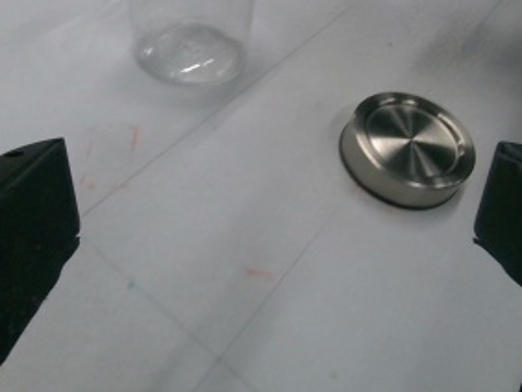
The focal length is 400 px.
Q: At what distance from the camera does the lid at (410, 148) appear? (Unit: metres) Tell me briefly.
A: In this image, the depth of the lid at (410, 148) is roughly 0.219 metres.
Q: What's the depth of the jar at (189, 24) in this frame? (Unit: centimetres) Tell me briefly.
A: The jar at (189, 24) has a depth from the camera of 25.3 centimetres.
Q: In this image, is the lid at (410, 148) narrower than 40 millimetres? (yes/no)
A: no
